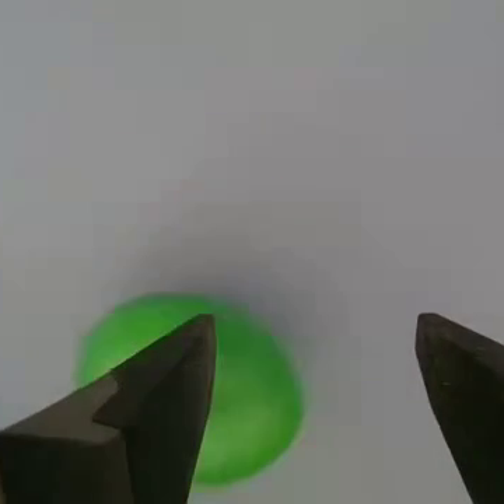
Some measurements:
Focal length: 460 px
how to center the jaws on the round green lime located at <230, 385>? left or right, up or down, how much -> Left 2.6 cm, down 4.2 cm.
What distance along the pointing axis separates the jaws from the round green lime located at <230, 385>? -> 3.8 cm.
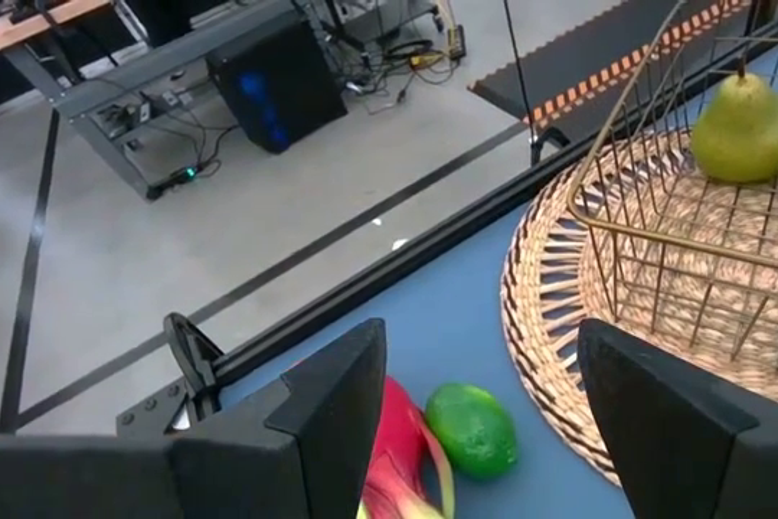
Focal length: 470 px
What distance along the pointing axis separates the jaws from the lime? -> 14.0 cm.
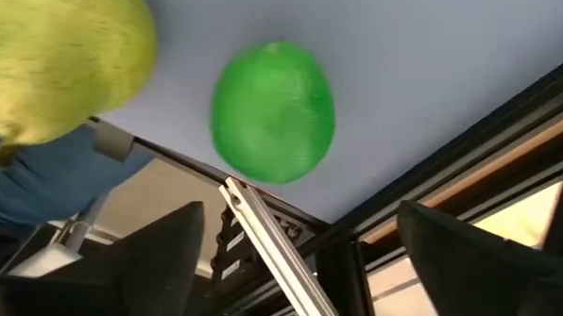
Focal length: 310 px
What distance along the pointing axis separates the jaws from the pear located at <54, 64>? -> 2.6 cm.
